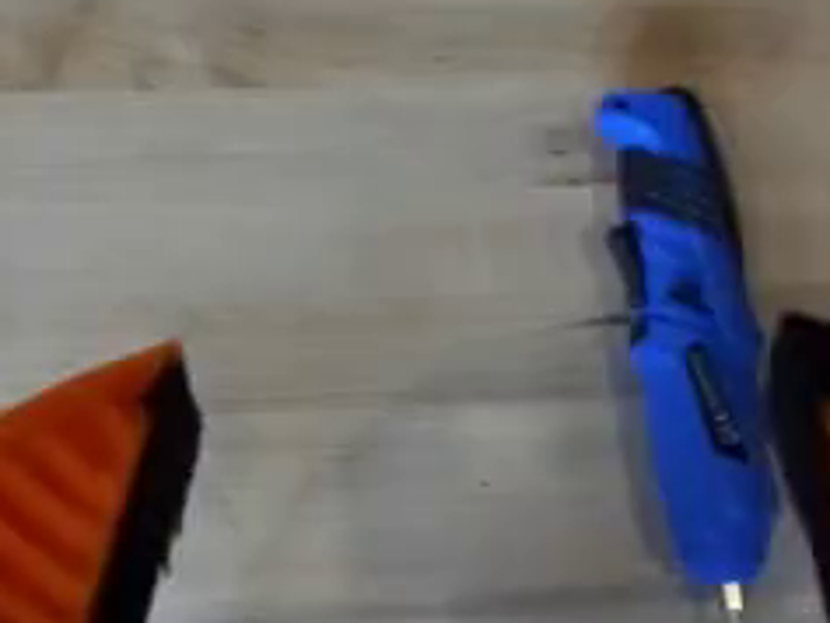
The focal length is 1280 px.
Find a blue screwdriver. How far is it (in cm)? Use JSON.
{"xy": [681, 250], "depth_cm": 53.1}
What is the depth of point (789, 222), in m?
0.582
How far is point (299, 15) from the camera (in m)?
0.573
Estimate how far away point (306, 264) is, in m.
0.554
